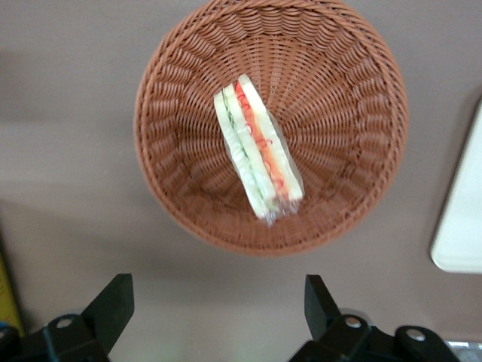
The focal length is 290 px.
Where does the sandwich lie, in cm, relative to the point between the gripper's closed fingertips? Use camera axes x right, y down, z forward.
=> (2.8, -8.7, 11.6)
